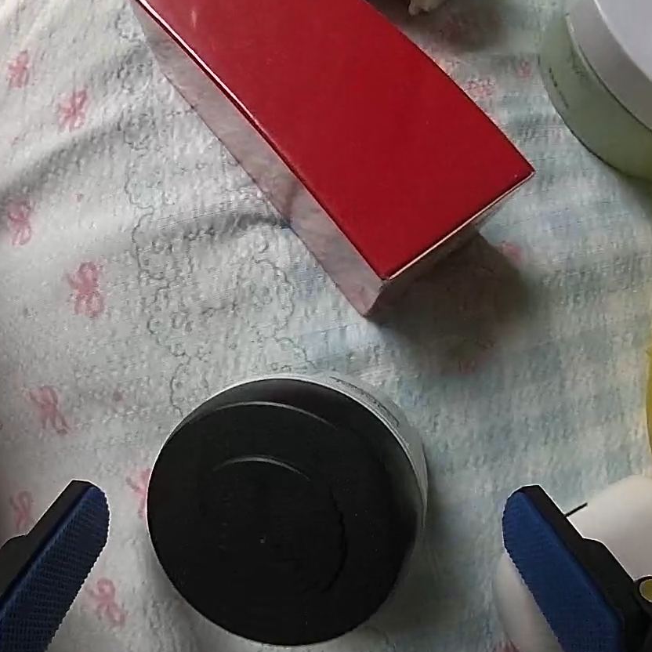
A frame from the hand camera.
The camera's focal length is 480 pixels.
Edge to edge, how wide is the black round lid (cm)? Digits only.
6.0

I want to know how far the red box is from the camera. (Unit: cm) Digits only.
8.7

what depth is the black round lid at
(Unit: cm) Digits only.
10.0

